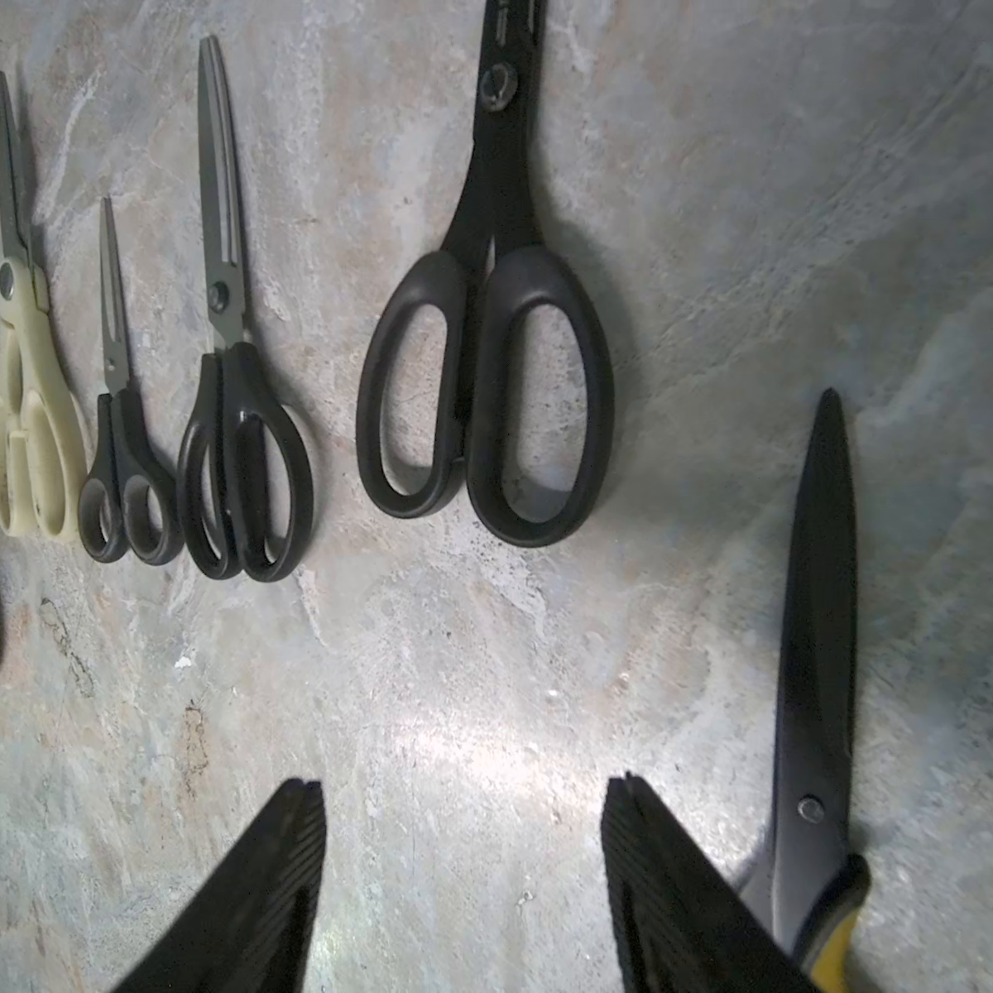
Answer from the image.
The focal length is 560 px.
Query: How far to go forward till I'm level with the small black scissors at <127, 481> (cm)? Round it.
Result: 13 cm
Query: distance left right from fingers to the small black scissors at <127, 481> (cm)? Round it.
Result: Left: 13 cm
